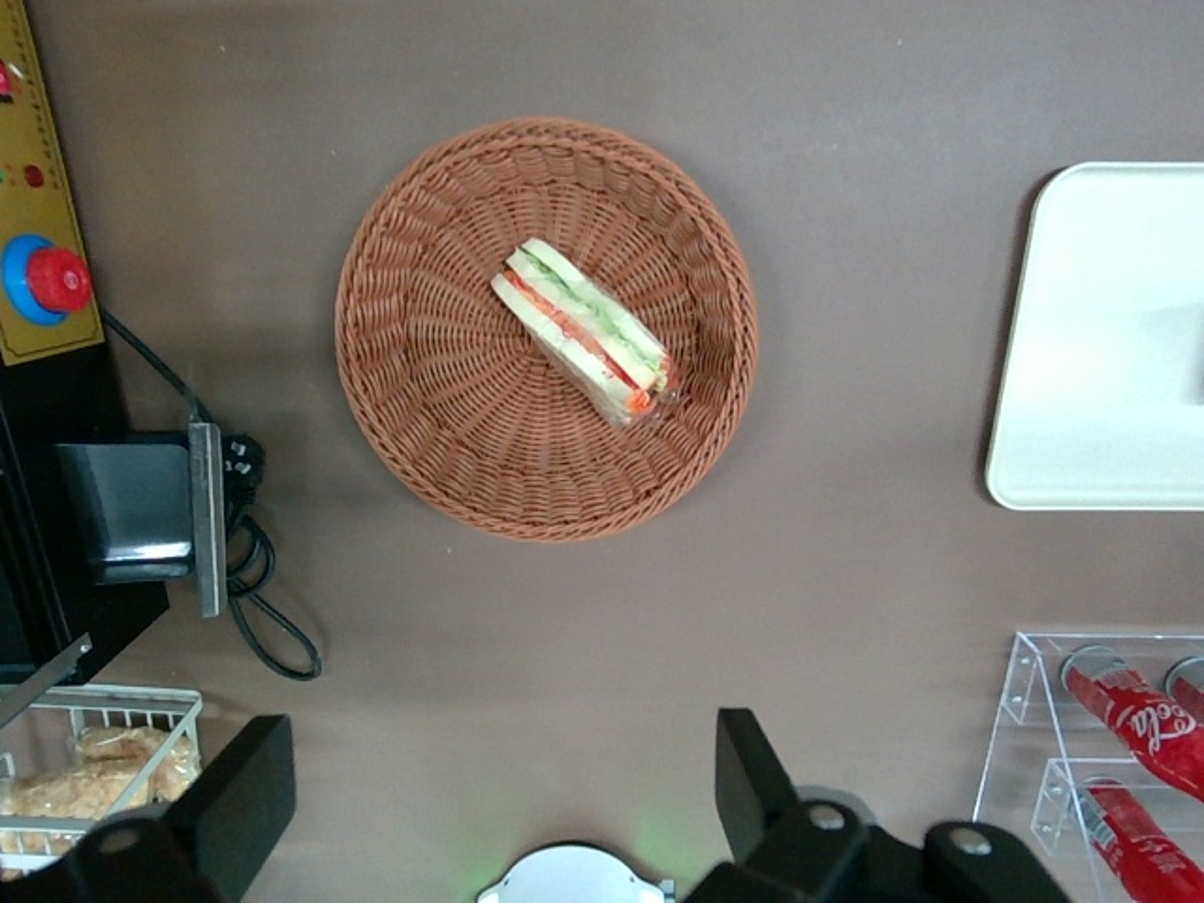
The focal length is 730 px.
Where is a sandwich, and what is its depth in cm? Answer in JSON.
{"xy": [586, 333], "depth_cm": 45.6}
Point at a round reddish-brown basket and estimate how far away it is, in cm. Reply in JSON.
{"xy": [435, 416], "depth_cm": 56.1}
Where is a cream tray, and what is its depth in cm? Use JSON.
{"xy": [1110, 377], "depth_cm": 56.5}
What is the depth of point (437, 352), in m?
0.546
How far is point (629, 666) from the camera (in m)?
0.651
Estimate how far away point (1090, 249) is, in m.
0.534
